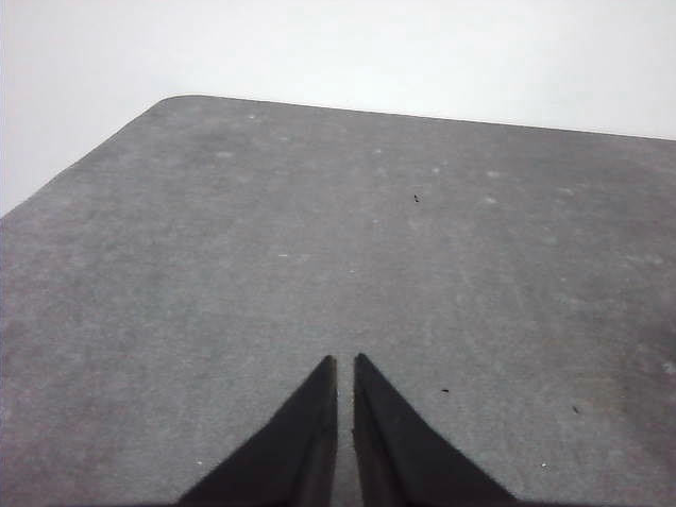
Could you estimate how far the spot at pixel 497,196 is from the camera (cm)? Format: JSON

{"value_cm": 50}

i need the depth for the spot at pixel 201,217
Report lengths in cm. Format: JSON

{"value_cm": 42}

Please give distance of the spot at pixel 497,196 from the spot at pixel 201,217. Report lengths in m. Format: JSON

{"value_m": 0.30}

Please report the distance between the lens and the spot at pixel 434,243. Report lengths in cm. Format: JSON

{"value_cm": 41}

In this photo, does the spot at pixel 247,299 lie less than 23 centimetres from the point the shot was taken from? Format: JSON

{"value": false}

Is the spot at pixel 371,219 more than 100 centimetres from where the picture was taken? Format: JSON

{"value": false}

